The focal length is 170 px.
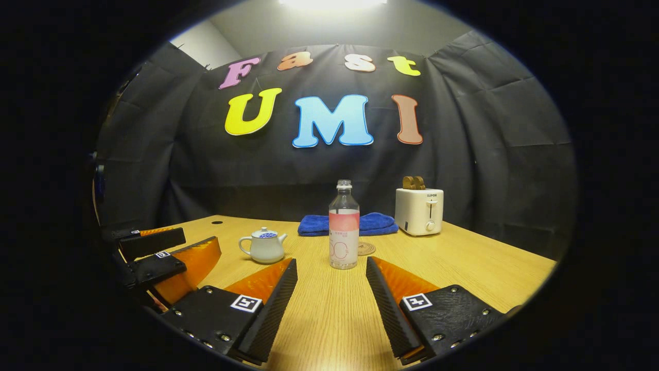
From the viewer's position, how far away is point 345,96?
686 millimetres

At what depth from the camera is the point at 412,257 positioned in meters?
0.320

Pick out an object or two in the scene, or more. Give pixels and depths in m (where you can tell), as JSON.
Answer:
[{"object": "white toaster", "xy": [419, 212], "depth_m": 0.442}, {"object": "uncapped clear water bottle", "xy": [344, 233]}, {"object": "small white teapot", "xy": [264, 248], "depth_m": 0.300}, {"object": "table", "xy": [479, 268]}, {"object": "round coaster", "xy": [366, 249], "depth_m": 0.392}]

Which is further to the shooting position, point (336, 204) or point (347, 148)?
point (347, 148)

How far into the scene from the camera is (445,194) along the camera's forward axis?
0.685 meters

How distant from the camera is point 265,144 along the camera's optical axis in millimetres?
678

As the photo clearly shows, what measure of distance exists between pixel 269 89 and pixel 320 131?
16.62 inches

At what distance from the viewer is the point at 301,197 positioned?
696 millimetres

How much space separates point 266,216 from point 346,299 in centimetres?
61.4

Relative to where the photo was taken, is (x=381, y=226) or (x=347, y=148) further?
(x=347, y=148)

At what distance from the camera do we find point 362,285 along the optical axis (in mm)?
234

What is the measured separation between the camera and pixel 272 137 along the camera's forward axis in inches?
26.64

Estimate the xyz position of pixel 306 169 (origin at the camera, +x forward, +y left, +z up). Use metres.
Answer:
(0.684, 0.103, 0.098)

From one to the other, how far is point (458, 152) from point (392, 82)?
0.581 m

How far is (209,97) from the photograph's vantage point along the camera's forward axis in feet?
2.101

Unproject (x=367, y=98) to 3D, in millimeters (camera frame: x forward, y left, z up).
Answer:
(689, -188, 518)

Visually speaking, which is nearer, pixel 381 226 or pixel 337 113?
pixel 381 226

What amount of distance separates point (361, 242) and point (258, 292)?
1.290 ft
